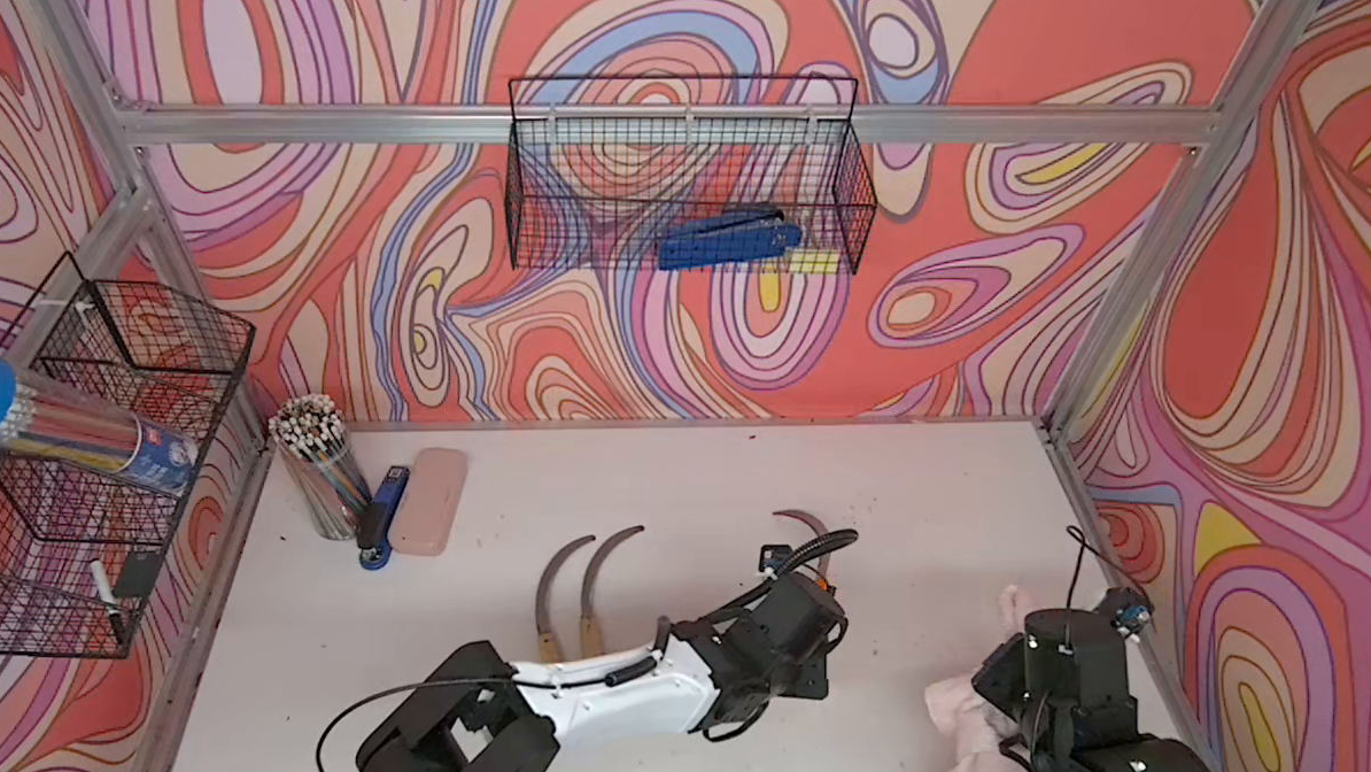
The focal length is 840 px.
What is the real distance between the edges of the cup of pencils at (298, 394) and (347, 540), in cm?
20.1
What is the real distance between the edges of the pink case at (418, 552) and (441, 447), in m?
0.182
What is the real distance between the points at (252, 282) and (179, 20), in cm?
30.7
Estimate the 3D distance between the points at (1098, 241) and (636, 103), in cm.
60.3
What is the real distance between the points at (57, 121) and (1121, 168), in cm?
114.8
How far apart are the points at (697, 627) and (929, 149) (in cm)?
64.9
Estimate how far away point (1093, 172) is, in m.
0.984
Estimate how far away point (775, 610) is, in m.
0.709
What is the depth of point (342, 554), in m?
1.084
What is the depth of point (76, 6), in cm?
82.0
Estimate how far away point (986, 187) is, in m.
1.001
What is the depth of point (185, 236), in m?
1.020
